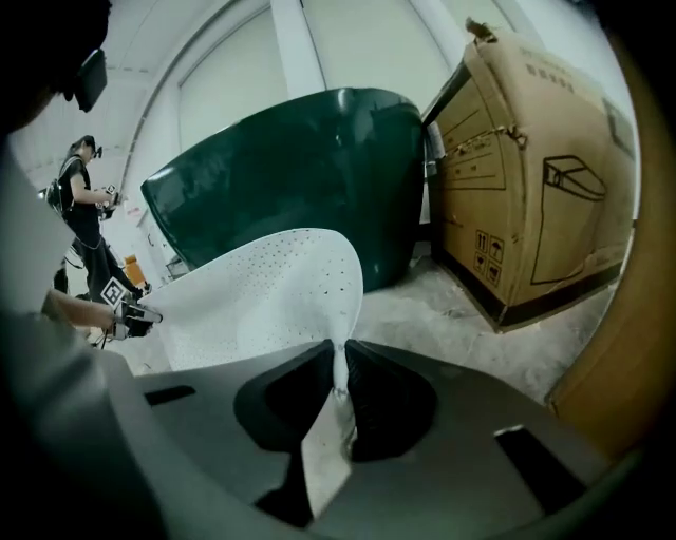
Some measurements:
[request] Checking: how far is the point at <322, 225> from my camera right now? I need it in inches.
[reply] It's 15.9 in away.
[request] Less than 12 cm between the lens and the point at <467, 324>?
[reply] No.
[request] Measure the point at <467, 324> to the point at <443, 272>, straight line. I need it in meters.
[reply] I'd say 0.250 m.
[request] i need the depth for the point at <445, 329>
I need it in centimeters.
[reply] About 29.0 cm from the camera.
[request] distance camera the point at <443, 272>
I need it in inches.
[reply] 19.4 in from the camera.
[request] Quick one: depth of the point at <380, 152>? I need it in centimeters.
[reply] The camera is 32.0 cm from the point at <380, 152>.
